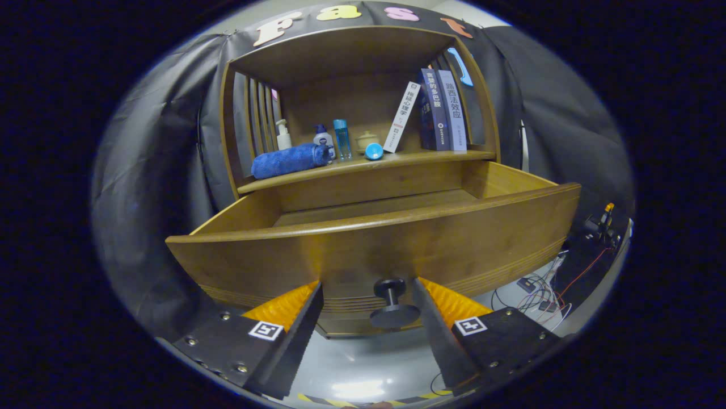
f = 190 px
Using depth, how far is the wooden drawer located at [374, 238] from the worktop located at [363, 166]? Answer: approx 8.1 inches
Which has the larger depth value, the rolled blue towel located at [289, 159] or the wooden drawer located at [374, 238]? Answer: Farther: the rolled blue towel
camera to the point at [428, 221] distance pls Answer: 4.8 inches or so.
